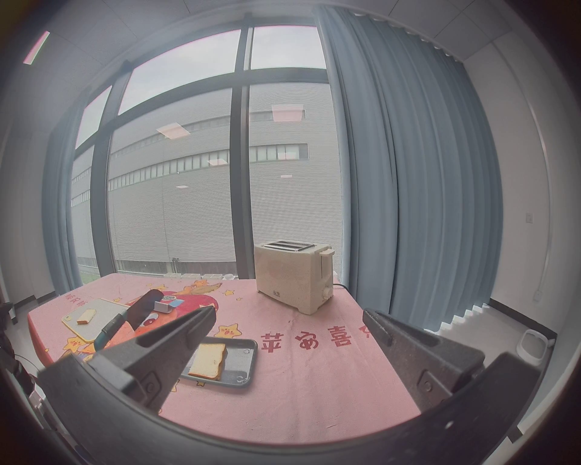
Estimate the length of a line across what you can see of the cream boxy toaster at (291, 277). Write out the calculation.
Actual span ~ 23.8 cm
Edges: (255, 276), (333, 279)
Span in pixels = sqrt((333 - 255)**2 + (279 - 276)**2) = 78 px
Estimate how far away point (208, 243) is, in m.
1.01
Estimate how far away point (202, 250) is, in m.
1.01
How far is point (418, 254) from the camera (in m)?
0.78
